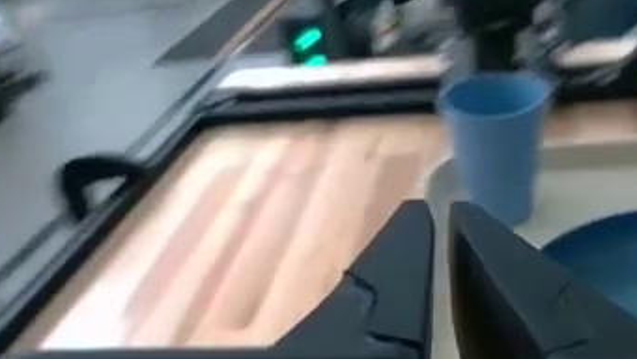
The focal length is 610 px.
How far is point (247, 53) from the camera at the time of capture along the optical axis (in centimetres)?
367.5

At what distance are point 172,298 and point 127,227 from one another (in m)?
0.137

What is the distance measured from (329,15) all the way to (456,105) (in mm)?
1517

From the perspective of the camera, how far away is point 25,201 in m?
2.654

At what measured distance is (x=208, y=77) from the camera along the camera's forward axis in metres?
3.466

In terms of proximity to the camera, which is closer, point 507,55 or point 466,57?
point 507,55

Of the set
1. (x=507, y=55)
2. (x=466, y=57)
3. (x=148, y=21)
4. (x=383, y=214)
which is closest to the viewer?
(x=383, y=214)

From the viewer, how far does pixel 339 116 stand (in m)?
0.731

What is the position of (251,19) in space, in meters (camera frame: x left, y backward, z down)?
(0.468, -4.288, -1.132)

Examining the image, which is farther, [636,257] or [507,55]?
[507,55]

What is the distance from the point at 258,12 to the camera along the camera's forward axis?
4394mm

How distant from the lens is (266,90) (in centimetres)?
80.6

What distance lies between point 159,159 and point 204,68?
9.911 feet

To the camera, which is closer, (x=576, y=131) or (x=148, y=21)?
(x=576, y=131)

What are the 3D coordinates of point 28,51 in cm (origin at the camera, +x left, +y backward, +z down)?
(187.3, -414.2, -84.5)

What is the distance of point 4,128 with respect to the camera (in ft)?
11.322

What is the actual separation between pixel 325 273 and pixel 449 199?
129 mm

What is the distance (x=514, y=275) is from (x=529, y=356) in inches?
0.60

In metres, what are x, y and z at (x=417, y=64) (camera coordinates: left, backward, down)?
(-0.133, -0.794, -0.154)

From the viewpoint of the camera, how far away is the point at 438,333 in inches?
16.05

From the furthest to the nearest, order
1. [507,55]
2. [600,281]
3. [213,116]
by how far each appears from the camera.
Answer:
[213,116], [507,55], [600,281]

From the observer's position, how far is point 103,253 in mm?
584

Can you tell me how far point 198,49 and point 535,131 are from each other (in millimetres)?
3702
